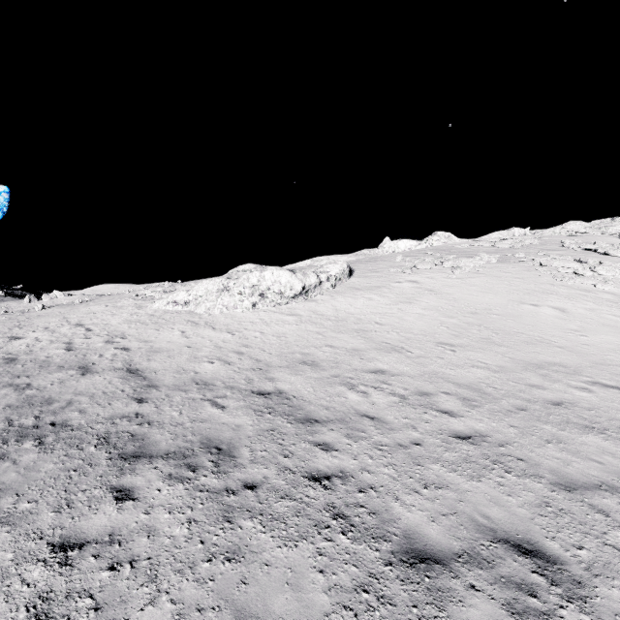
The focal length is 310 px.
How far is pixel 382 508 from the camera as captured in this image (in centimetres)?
564

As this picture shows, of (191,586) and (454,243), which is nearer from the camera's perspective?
(191,586)

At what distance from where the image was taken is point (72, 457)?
664 centimetres

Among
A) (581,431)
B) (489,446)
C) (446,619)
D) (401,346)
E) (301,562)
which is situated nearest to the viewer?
(446,619)

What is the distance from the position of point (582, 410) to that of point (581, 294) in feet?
46.5

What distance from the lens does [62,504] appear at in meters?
5.37

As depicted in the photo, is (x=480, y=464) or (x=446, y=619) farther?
(x=480, y=464)

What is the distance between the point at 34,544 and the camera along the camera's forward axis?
15.1 feet

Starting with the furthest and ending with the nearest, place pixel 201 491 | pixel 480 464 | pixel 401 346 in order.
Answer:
pixel 401 346
pixel 480 464
pixel 201 491

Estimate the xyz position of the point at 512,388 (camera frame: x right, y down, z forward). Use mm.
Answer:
(6900, 2684, 10539)

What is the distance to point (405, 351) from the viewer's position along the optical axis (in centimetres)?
1361

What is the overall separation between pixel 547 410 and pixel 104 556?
11.2 metres

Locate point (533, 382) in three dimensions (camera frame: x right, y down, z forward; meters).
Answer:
(7.96, 2.57, 11.05)

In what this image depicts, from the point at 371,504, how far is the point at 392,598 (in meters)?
1.62

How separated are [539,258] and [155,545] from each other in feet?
101

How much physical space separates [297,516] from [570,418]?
8.48 metres

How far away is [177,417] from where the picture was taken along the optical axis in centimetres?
848

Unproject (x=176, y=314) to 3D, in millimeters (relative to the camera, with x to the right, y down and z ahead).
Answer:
(-9104, 298, 21188)

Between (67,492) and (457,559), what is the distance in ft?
22.1

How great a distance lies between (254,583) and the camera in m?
4.20

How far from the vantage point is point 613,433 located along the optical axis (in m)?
8.29

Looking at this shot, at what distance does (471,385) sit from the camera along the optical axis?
1078 centimetres

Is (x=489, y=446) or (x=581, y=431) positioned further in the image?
(x=581, y=431)
